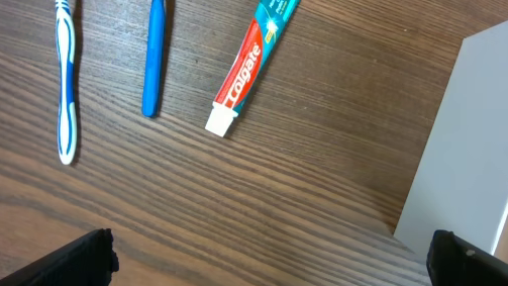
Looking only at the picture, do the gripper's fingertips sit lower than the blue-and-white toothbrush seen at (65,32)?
yes

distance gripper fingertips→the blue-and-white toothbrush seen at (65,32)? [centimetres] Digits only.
24.7

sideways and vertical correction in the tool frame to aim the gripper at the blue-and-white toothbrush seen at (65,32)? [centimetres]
left: 16.0, up: 2.9

